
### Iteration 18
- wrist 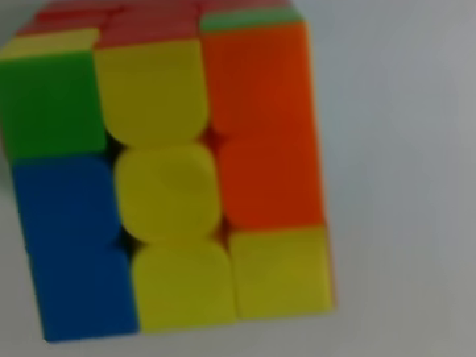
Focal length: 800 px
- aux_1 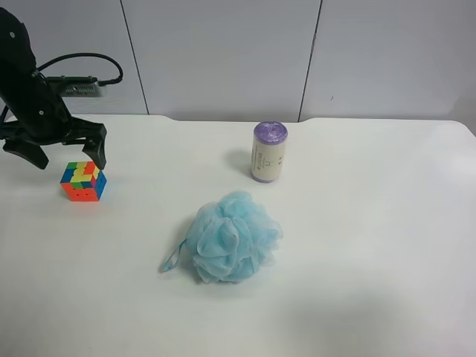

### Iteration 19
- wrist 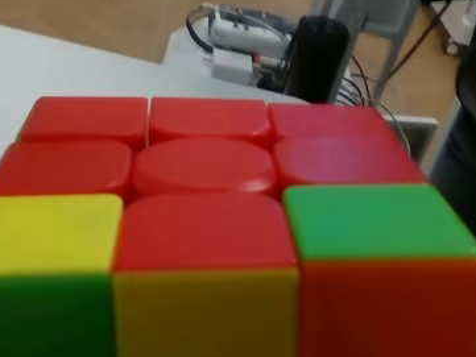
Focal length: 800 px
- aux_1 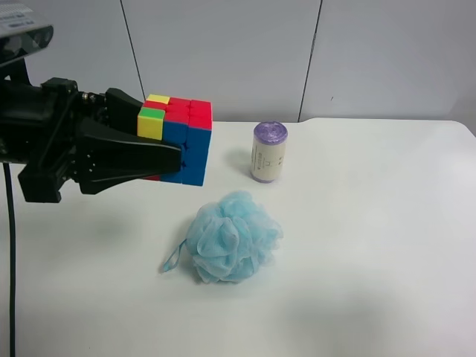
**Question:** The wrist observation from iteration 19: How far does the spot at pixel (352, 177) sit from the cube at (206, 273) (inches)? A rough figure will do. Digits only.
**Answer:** 1

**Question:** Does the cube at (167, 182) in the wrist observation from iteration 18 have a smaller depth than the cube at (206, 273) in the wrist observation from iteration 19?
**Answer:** No

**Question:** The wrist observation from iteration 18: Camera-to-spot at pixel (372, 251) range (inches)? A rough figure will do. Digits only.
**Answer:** 8

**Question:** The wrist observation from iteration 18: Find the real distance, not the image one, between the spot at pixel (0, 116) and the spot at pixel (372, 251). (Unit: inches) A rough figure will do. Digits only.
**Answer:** 4

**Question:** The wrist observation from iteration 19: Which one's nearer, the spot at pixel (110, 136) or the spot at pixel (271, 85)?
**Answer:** spot at pixel (110, 136)

